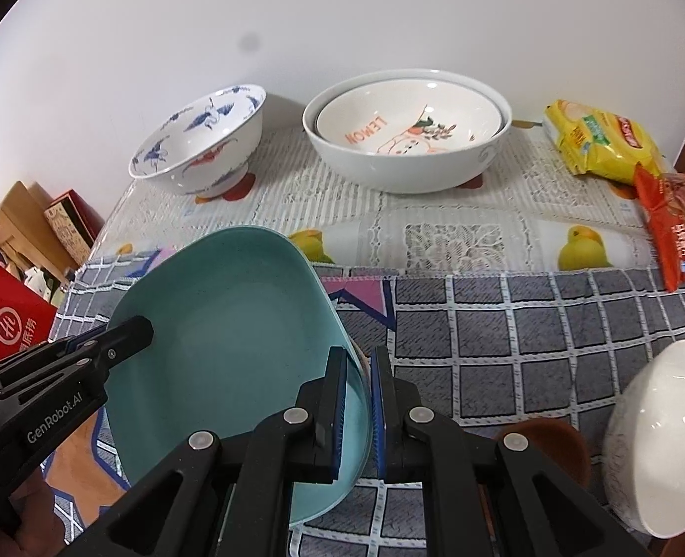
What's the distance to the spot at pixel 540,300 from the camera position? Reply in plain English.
The spot at pixel 540,300 sits 18.6 cm from the camera.
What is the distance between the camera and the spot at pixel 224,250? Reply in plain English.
Seen from the camera, the spot at pixel 224,250 lies at a depth of 15.8 cm.
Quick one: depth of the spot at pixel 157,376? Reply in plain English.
Seen from the camera, the spot at pixel 157,376 lies at a depth of 15.5 cm.
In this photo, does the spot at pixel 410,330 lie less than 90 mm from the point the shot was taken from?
No.
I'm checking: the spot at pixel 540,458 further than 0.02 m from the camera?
Yes.
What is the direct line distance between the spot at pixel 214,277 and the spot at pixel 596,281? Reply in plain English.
The 3D distance between the spot at pixel 214,277 and the spot at pixel 596,281 comes to 27.4 cm.
